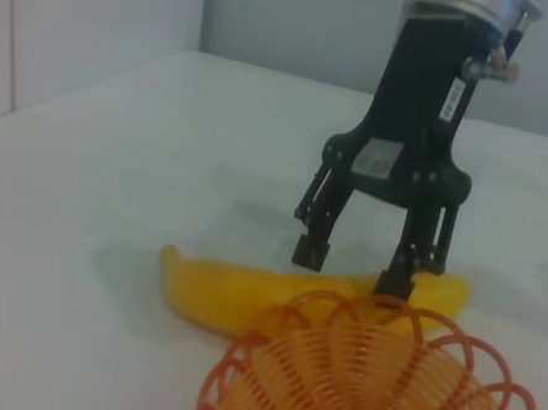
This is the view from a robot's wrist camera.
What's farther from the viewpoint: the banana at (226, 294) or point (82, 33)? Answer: Point (82, 33)
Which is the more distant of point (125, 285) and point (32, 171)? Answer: Point (32, 171)
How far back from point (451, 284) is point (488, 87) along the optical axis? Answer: Roughly 43.2 cm
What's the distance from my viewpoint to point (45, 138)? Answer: Roughly 61.4 cm
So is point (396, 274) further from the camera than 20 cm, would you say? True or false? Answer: True
